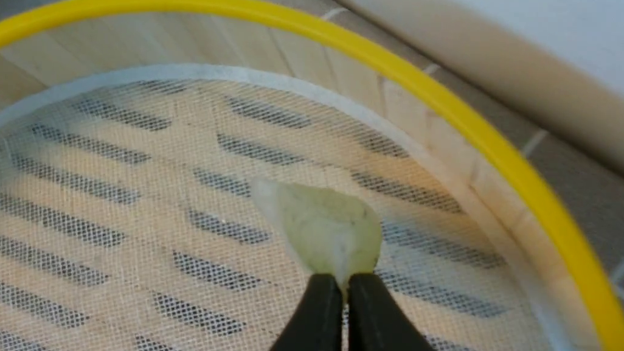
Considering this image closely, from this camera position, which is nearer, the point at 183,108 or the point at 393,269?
the point at 393,269

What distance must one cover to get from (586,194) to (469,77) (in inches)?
2.30

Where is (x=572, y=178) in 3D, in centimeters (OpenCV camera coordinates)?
(8.4, 0.1, 17.6)

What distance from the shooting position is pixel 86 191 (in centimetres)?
18.7

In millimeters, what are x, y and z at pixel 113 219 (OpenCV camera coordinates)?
(-65, 14, 183)

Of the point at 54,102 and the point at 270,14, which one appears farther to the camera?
the point at 54,102

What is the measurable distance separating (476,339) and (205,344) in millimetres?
79

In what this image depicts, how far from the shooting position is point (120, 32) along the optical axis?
16.3 cm

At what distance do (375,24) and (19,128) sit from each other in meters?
0.135

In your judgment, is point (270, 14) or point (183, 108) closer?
point (270, 14)

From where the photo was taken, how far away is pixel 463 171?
14.4 cm

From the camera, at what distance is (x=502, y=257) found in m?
0.153

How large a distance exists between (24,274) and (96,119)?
0.184ft

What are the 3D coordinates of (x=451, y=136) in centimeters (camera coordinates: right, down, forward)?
(3.3, -0.9, 13.1)

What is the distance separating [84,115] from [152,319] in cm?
7.4

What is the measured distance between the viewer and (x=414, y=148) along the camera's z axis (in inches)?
6.43

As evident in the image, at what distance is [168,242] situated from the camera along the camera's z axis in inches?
6.98

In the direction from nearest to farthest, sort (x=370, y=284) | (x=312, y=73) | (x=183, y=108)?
(x=370, y=284) → (x=312, y=73) → (x=183, y=108)

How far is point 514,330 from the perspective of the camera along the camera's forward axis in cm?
14.9

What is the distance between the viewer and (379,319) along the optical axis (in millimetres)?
93

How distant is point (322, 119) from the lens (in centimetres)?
17.4

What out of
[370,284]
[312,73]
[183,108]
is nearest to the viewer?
[370,284]
